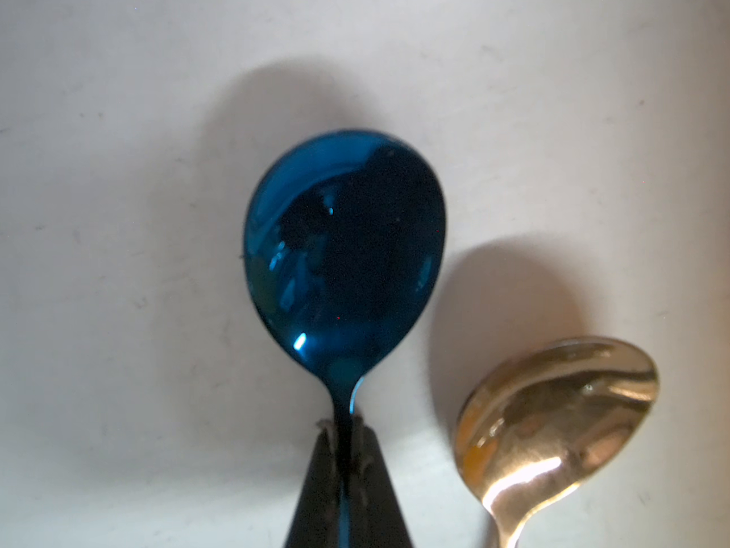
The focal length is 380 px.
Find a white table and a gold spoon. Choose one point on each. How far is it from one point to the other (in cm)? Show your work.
White table: at (35, 131), depth ≈ 8.0 cm
Gold spoon: at (560, 426), depth ≈ 7.4 cm
Gap across the image ≈ 11.9 cm
Depth gap = 8.0 − 7.4 = 0.6 cm
Straight-line distance = √(gap across the image² + depth gap²) = √(11.9² + 0.6²) = 11.9 cm
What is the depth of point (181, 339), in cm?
8.9
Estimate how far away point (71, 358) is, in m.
0.09
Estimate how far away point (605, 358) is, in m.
0.07
